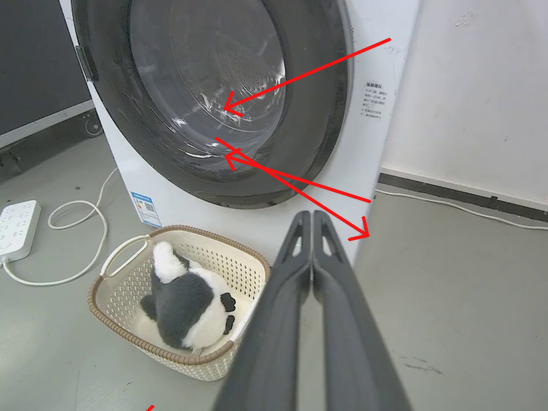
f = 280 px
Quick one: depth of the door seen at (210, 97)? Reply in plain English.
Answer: From where the picture was taken, the door seen at (210, 97) is about 53.9 cm away.
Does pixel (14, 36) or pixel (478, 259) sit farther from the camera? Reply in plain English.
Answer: Comparing how far pixel (14, 36) and pixel (478, 259) are from the camera, the farther is pixel (14, 36).
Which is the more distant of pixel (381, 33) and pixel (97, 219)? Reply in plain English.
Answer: Depth comparison of pixel (381, 33) and pixel (97, 219): the farther is pixel (97, 219).
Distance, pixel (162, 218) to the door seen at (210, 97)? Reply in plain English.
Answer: A string stretched from pixel (162, 218) to the door seen at (210, 97) would measure 37.9 cm.
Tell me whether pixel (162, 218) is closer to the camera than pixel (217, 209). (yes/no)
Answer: no
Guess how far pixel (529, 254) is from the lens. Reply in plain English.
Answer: The estimated depth of pixel (529, 254) from the camera is 73.0 cm.
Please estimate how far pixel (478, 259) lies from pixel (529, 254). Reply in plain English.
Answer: The distance of pixel (478, 259) from pixel (529, 254) is about 16.9 cm.
